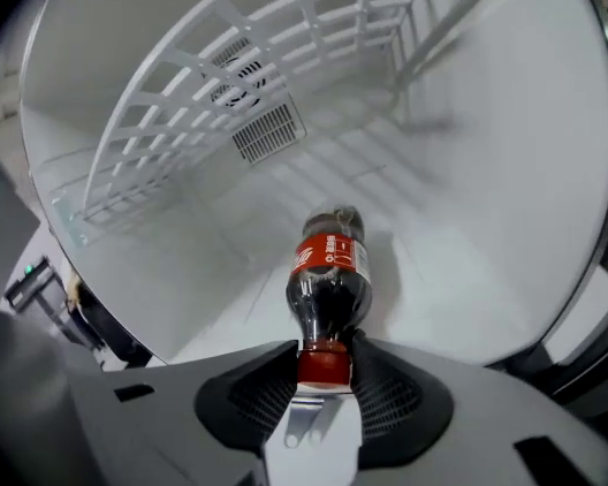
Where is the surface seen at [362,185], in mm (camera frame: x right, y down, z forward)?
(80, -81, 229)

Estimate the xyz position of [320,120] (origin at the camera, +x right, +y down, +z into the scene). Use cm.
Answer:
(1.8, -16.1, 20.2)

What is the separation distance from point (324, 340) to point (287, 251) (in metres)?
0.215

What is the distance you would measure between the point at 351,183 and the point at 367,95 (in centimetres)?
11.9

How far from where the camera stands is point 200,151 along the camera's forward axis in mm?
253

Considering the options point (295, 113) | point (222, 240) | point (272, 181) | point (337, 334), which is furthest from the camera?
point (222, 240)

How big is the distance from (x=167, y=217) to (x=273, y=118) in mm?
217

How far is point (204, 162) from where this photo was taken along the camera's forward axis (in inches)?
10.40

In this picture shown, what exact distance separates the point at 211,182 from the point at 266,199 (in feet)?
0.348

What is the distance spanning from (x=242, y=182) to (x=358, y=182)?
0.593 feet

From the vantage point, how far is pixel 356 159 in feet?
0.704

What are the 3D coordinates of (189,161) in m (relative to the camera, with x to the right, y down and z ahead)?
(-0.198, -0.139, 0.262)

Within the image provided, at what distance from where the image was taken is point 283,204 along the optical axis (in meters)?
0.274

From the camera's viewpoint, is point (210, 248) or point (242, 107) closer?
point (242, 107)

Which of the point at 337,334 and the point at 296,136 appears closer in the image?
the point at 337,334

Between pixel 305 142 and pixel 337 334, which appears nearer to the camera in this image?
pixel 337 334

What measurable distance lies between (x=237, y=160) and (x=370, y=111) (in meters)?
0.201

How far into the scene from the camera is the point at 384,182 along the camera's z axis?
0.217 m

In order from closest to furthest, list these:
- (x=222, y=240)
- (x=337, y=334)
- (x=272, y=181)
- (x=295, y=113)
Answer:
1. (x=337, y=334)
2. (x=295, y=113)
3. (x=272, y=181)
4. (x=222, y=240)

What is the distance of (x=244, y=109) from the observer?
208 millimetres

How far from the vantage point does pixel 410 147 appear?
0.578 ft

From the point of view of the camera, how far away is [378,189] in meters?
0.224

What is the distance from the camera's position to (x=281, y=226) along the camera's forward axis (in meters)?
0.292
